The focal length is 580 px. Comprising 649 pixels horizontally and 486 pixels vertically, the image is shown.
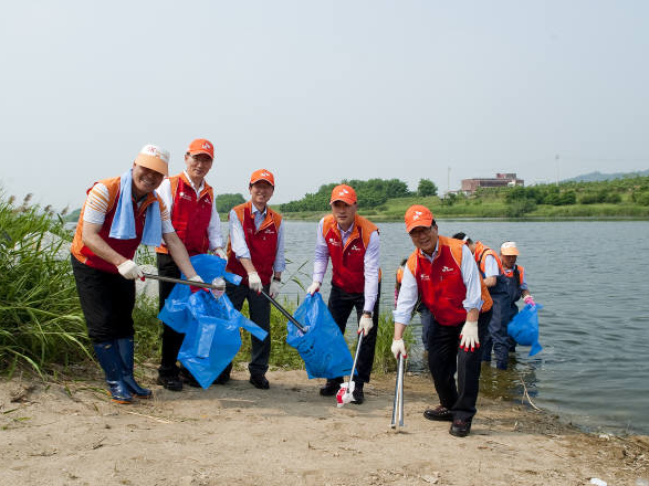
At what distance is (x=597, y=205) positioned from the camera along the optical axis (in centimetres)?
5528

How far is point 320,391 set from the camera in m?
5.05

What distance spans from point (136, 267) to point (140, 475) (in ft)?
4.59

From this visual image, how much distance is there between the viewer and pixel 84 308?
13.2 ft

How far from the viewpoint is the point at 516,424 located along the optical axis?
469cm

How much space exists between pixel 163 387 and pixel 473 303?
2552 mm

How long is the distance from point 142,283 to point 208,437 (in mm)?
3038

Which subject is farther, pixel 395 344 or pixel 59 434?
pixel 395 344

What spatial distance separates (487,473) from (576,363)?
14.9 feet

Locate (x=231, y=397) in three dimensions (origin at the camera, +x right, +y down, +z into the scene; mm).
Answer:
(-748, 1242, 4637)

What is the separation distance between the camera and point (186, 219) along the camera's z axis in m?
4.58

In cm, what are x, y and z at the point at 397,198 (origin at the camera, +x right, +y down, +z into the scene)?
(720, -442, 5691)

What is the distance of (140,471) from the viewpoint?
3.02 meters

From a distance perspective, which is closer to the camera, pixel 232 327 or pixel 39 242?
pixel 232 327

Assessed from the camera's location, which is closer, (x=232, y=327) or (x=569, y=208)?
(x=232, y=327)

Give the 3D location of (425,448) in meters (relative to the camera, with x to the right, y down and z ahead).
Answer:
(0.65, 1.33, 3.71)

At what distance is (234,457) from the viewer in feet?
10.9

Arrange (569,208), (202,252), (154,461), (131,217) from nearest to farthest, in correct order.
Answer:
(154,461)
(131,217)
(202,252)
(569,208)

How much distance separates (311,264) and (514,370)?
1097 cm

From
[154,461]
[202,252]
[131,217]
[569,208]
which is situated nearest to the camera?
[154,461]

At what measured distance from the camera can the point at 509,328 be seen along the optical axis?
7.20 m

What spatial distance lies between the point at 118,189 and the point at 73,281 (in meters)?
1.48

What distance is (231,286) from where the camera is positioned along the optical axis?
489 cm
